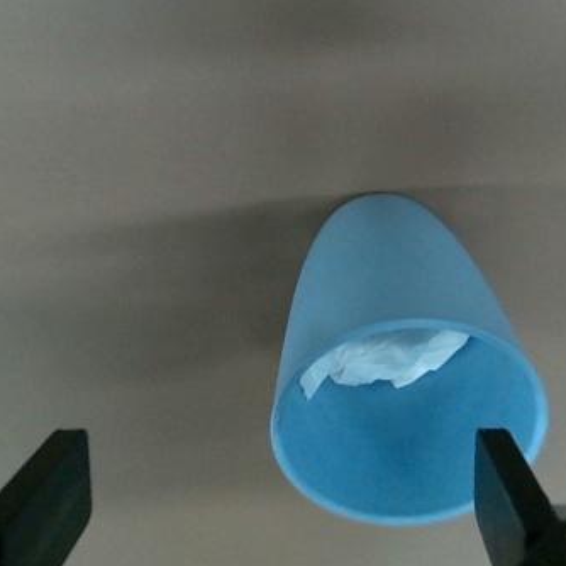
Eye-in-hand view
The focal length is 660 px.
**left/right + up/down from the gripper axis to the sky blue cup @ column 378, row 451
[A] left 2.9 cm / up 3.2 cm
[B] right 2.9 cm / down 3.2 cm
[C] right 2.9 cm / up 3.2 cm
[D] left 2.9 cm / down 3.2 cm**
B

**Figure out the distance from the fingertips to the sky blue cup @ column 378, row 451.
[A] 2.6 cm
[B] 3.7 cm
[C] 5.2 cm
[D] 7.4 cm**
D

